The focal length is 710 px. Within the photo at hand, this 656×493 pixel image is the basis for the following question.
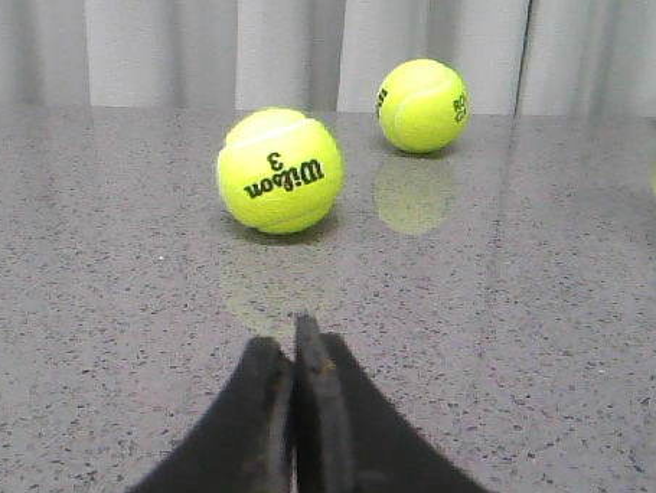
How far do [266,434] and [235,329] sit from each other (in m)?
0.222

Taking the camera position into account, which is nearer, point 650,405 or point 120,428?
point 120,428

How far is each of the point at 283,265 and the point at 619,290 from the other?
162mm

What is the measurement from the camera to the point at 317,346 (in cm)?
11.5

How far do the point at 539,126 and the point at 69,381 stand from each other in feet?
1.555

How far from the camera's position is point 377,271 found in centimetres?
35.9

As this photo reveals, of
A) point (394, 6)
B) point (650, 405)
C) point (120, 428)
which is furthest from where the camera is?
point (394, 6)

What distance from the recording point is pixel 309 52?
636 mm

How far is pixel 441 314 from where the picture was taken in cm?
32.2

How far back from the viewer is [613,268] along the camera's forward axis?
366 millimetres

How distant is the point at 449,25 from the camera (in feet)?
2.097

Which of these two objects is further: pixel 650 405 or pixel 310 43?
pixel 310 43

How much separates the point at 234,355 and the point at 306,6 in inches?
16.36

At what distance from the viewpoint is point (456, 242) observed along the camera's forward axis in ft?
1.291

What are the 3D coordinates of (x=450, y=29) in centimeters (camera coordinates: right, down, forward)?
(11.0, -19.6, 64.0)

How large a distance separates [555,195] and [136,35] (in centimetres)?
39.4

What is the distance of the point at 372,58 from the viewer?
2.072 feet

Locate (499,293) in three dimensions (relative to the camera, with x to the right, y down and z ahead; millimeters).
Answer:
(81, 22, 341)

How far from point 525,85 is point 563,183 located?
0.651 feet

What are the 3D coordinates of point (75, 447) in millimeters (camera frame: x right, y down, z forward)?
(-85, 67, 237)

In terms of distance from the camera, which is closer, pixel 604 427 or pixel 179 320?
pixel 604 427

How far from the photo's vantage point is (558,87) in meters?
0.648

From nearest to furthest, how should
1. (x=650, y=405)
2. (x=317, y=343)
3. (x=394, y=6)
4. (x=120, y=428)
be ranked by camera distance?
(x=317, y=343) → (x=120, y=428) → (x=650, y=405) → (x=394, y=6)
